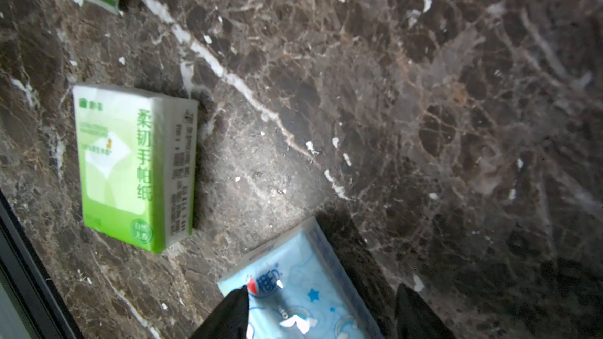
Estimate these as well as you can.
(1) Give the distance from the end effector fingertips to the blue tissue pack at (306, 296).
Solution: 0.7 centimetres
